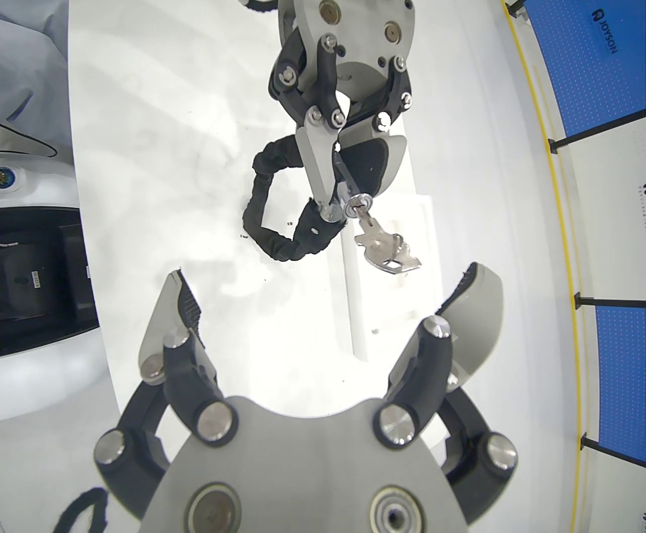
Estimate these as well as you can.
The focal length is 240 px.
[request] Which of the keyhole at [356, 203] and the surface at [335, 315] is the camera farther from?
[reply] the surface at [335, 315]
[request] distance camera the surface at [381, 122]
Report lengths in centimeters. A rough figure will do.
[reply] approximately 14 cm
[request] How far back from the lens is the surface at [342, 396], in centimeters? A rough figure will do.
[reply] approximately 45 cm
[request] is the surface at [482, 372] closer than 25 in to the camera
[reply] no
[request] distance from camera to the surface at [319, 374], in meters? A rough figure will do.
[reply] approximately 0.43 m
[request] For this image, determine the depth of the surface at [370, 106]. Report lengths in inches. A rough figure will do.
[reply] approximately 6 in
